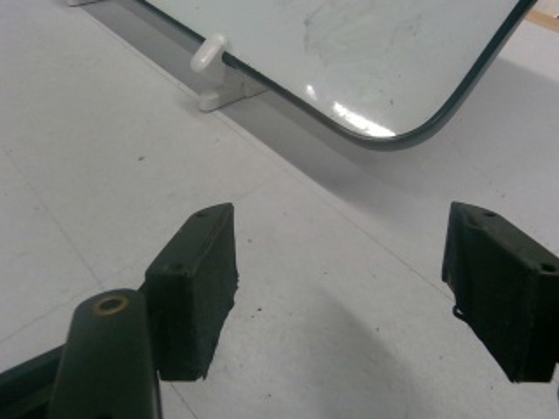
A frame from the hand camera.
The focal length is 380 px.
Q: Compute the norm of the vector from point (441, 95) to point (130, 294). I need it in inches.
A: 5.1 inches.
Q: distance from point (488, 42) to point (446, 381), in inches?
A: 4.9 inches.
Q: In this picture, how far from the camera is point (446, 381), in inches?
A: 4.8 inches.
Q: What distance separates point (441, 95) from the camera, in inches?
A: 5.7 inches.
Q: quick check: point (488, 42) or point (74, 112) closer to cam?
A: Point (488, 42).
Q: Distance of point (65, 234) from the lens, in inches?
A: 6.2 inches.
